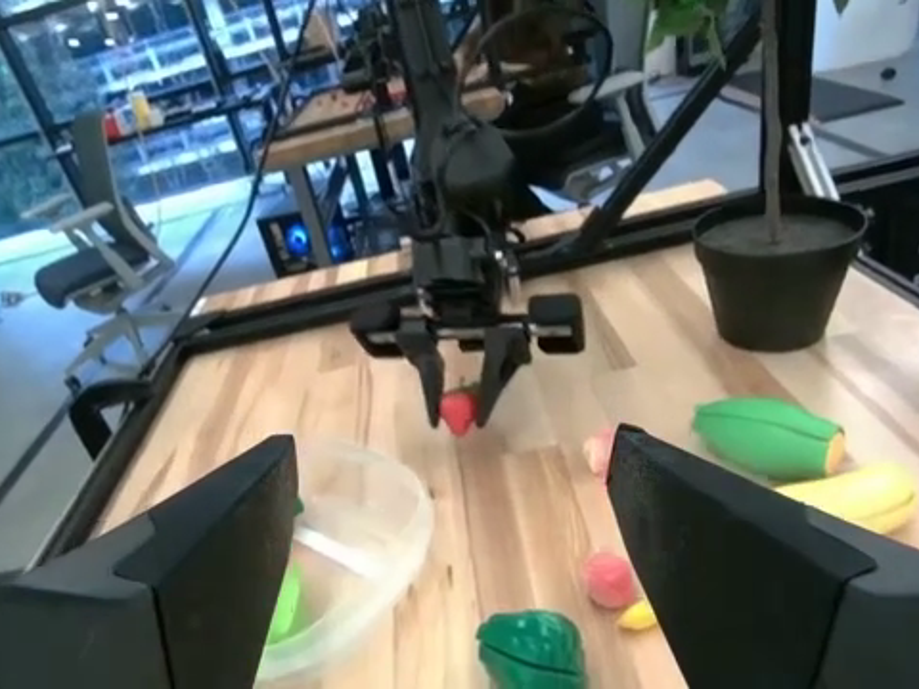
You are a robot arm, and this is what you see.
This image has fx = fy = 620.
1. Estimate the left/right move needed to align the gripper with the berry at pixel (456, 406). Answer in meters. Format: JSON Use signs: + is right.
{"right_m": 0.039}
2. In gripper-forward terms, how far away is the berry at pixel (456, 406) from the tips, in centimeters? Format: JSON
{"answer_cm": 33.6}
